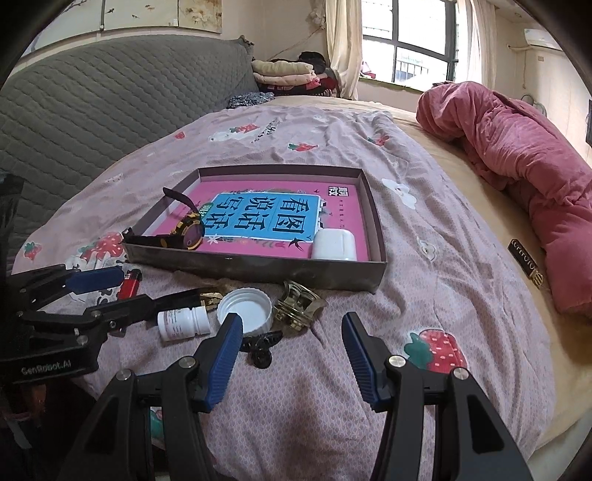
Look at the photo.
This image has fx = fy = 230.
<question>How far is it from the surface at [177, 137] over to the surface at [276, 78]? Give it in cm.</question>
<answer>134.2</answer>
<question>Estimate how far the surface at [382, 313] lies from the surface at [309, 85] in the physical scene. Give it in cm.</question>
<answer>194.0</answer>
<question>Need to know if the surface at [174, 202] is further from the camera than the surface at [212, 424]. Write 1 for yes and 0 for no.</question>
<answer>1</answer>
<question>Nearer to camera: the surface at [309, 85], or the surface at [382, 313]?</question>
<answer>surface at [382, 313]</answer>
